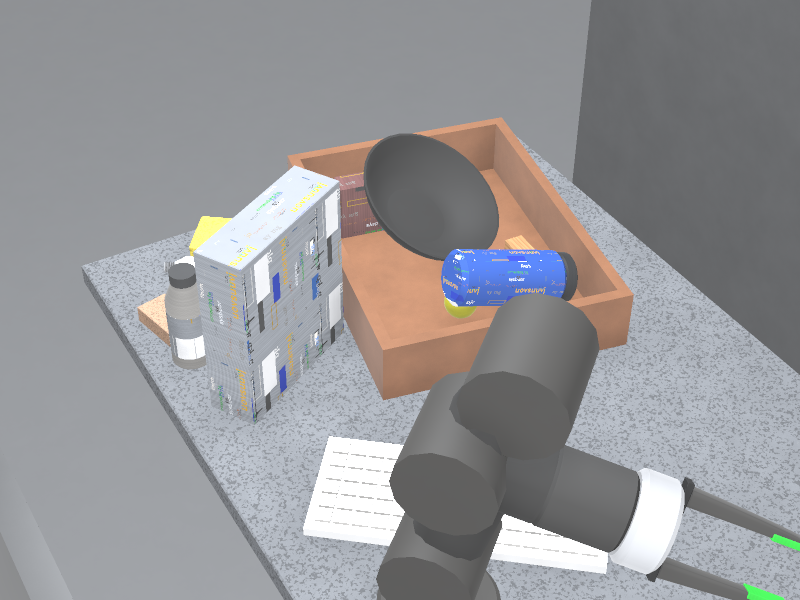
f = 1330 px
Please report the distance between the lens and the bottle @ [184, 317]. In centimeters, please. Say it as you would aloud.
One hundred forty-seven centimetres
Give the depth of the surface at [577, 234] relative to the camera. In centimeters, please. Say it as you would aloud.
One hundred sixty centimetres
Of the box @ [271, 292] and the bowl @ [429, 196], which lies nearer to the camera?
The box
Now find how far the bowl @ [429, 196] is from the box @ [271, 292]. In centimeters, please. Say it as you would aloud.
Thirty-seven centimetres
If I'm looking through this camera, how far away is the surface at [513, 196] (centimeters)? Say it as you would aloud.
One hundred seventy-eight centimetres
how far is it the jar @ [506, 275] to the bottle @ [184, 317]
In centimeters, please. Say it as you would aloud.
Thirty-seven centimetres
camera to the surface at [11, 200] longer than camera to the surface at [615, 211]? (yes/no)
Yes
